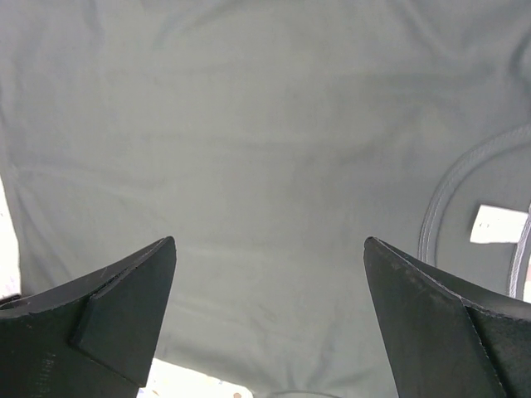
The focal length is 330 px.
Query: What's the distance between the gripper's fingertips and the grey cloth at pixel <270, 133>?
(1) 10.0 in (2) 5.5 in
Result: (2)
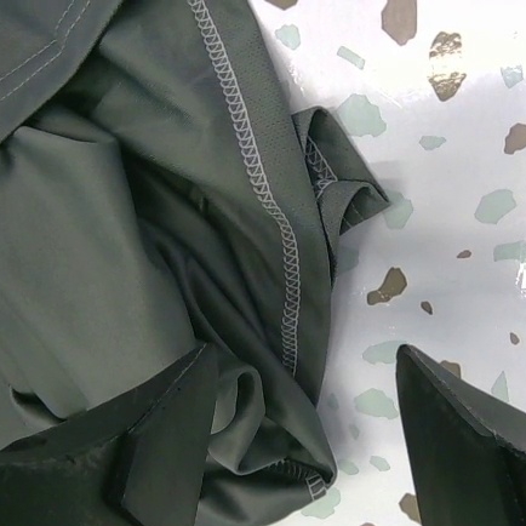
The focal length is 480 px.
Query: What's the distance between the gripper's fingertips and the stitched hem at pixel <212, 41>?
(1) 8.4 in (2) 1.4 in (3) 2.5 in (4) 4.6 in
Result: (4)
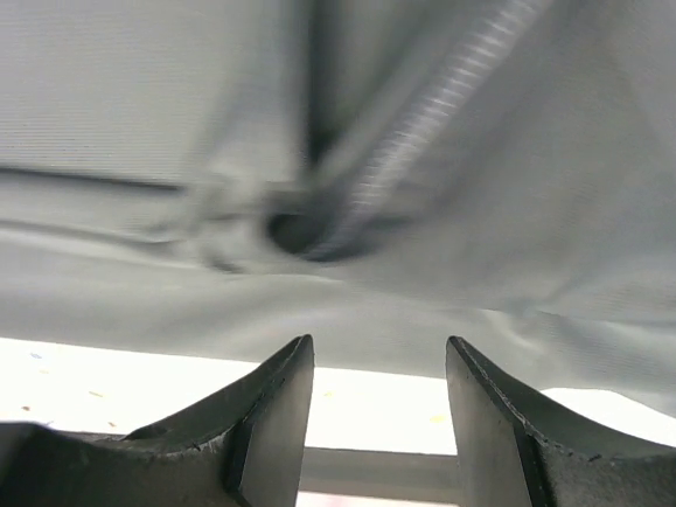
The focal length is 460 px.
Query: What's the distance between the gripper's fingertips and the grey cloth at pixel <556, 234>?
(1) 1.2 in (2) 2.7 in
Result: (2)
